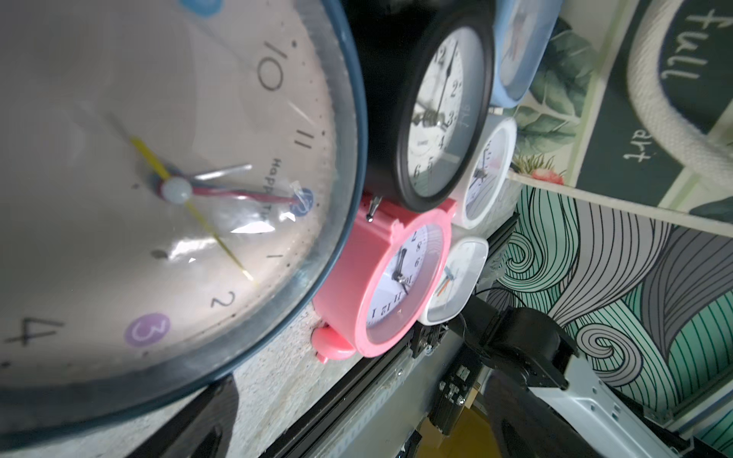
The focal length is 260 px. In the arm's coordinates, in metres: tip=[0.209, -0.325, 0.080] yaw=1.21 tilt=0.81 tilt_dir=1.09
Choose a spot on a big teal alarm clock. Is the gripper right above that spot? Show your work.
Big teal alarm clock: pixel (525, 20)
Going straight down, the gripper lands at: (304, 321)
Error right in the image ≈ 0.188 m
Error up in the image ≈ 0.116 m
Image right, in the arm's axes = (cos(yaw), sin(yaw)) = (cos(1.21), sin(1.21)) = (0.353, 0.936)
Image up, in the arm's axes = (-sin(yaw), cos(yaw)) = (-0.936, 0.353)
Move = error right * image right + error up * image up = 0.188 * (0.353, 0.936) + 0.116 * (-0.936, 0.353) = (-0.042, 0.217) m
New position = tip + move = (0.209, -0.325) + (-0.042, 0.217) = (0.167, -0.108) m
Length of the move = sqrt((-0.042)^2 + 0.217^2) = 0.221 m
Lined up (within 0.02 m)? 0.221 >= 0.02, so no
